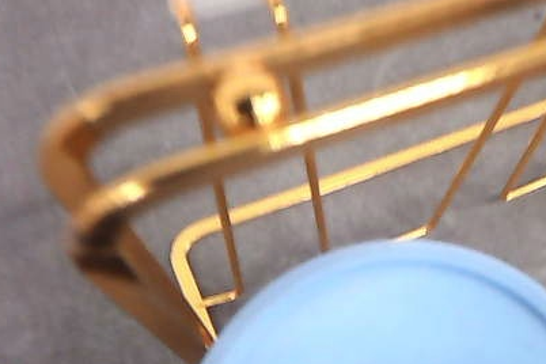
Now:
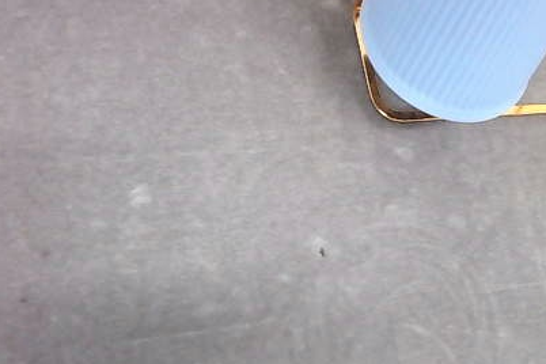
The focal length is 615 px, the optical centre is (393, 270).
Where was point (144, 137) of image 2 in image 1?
out of view
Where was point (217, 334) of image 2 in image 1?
out of view
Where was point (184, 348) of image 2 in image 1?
out of view
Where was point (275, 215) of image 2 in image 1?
out of view
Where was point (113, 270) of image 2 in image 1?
out of view
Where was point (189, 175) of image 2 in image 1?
out of view
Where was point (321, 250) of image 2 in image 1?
out of view
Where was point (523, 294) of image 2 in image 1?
out of view
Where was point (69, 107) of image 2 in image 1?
out of view
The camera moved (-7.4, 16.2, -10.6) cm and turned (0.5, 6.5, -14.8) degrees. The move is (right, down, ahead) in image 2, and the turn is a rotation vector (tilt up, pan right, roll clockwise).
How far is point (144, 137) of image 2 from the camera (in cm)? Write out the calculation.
Same point in image 1: out of view, so can't triangulate
Estimated depth ~ 27.4 cm
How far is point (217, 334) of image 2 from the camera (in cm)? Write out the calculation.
Same point in image 1: out of view, so can't triangulate
Estimated depth ~ 25.8 cm
